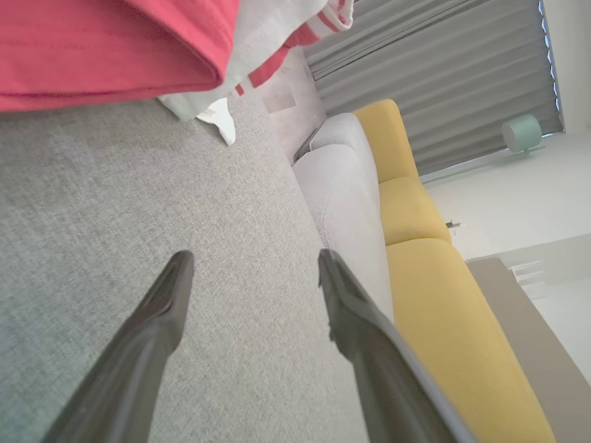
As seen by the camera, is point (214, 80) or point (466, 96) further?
point (466, 96)

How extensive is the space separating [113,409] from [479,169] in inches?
142.66

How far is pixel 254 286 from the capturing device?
214 millimetres

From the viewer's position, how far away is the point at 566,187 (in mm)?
2305

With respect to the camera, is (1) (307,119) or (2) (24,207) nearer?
(2) (24,207)

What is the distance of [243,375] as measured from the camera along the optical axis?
0.176m

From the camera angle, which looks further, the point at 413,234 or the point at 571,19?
the point at 571,19

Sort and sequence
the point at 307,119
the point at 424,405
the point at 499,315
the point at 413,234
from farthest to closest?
the point at 307,119 > the point at 413,234 > the point at 499,315 > the point at 424,405

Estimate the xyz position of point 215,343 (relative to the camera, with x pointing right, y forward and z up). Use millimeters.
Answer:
(-42, 163, -66)

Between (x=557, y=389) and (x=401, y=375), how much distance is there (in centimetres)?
136.8

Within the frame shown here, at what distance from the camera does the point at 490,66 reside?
10.313 ft

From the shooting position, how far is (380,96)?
339.8 cm

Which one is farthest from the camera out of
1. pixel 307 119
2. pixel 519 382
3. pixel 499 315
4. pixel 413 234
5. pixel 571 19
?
pixel 571 19

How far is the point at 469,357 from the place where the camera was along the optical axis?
945 mm

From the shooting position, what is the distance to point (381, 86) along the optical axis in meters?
3.360

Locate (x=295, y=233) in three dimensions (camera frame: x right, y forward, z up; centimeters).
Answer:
(0.0, 32.1, -1.2)

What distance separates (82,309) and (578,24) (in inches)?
162.24

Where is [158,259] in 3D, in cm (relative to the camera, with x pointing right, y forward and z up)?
(-6.5, 14.4, -1.8)

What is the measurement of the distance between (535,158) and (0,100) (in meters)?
3.643

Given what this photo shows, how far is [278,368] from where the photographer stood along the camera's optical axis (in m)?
0.210

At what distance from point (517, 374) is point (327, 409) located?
35.83 inches

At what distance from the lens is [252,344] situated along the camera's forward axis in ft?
0.628

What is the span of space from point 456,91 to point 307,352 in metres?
3.640
